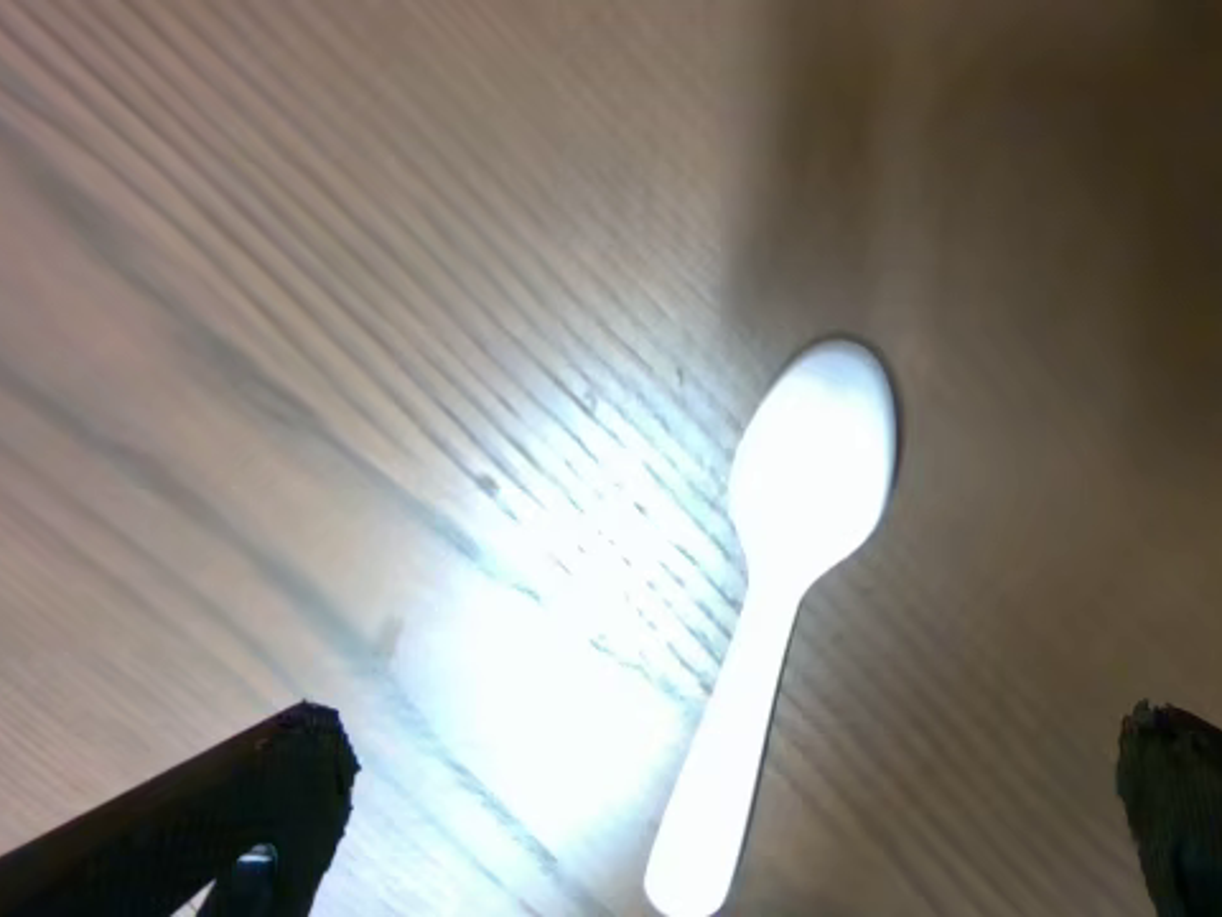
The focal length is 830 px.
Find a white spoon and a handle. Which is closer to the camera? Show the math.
White spoon: at (813, 467), depth ≈ 18.1 cm
Handle: at (711, 801), depth ≈ 21.3 cm
Depths: 18.1 < 21.3
Closer to the camera: white spoon
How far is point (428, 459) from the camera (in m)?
0.196
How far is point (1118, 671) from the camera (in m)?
0.190
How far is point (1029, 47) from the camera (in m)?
0.154
